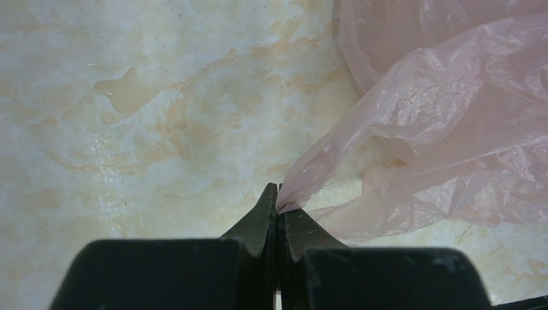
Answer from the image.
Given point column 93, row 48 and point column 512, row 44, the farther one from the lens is point column 512, row 44.
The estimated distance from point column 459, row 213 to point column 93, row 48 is 33.0 centimetres.
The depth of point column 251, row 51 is 20.7 centimetres.
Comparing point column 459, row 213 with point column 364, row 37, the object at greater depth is point column 459, row 213.
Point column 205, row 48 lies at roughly 20.0 centimetres from the camera.
